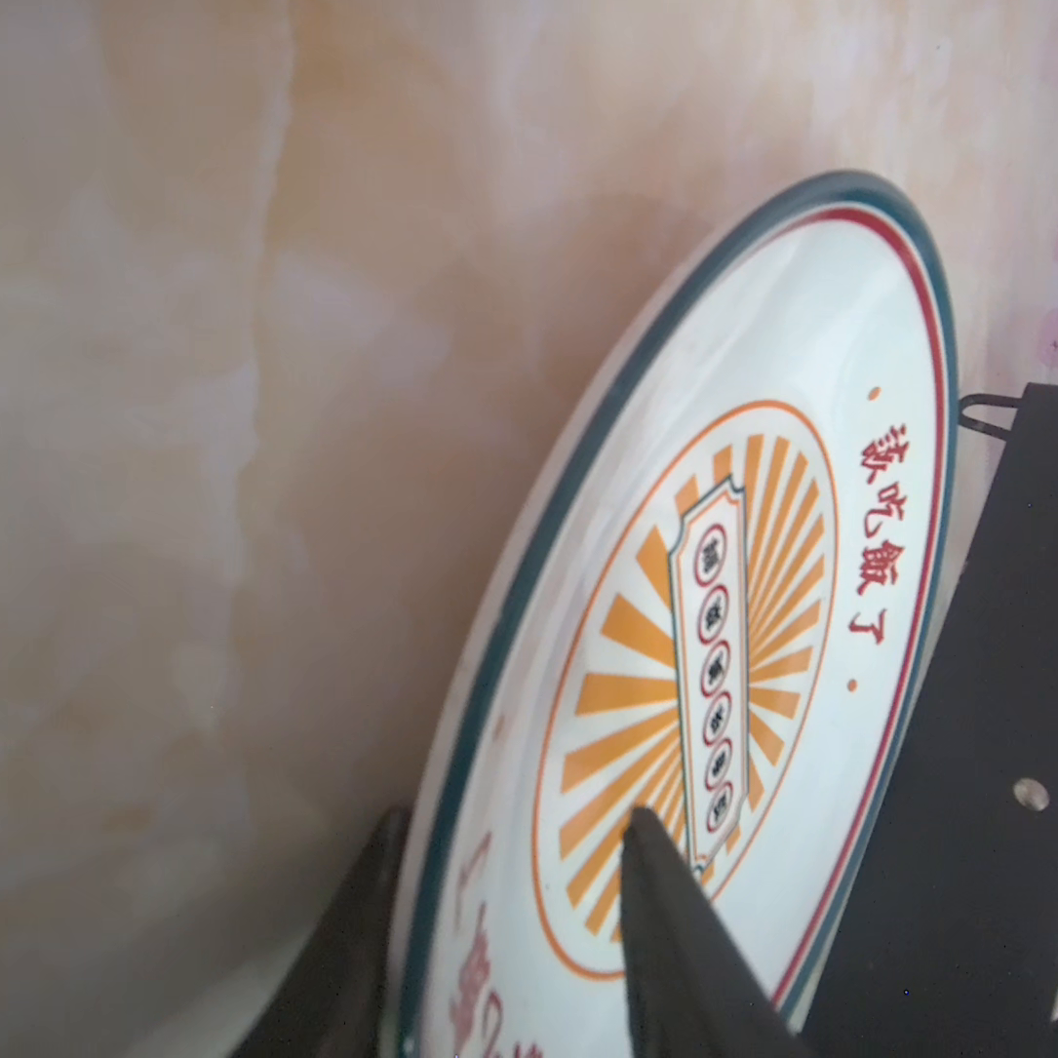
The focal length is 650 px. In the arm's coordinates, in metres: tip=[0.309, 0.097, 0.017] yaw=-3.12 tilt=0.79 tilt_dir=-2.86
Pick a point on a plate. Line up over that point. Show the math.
Plate: at (690, 653)
Going straight down, the gripper lands at: (509, 833)
Gap right in the picture ≈ 0.051 m
Gap up in the picture ≈ 0.007 m
Picture right, in the arm's axes = (cos(yaw), sin(yaw)) = (cos(-3.12), sin(-3.12)) = (-1.000, -0.022)
Picture up, in the arm's axes = (-sin(yaw), cos(yaw)) = (0.022, -1.000)
Move = gap right × picture right + gap up × picture up = 0.051 × (-1.000, -0.022) + 0.007 × (0.022, -1.000) = (-0.051, -0.008) m
Target = tip + move = (0.309, 0.097) + (-0.051, -0.008) = (0.258, 0.089) m
Distance to move = √((-0.051)² + (-0.008)²) = 0.052 m
Lined up before moving (within 0.02 m)? 0.052 ≥ 0.02, so no
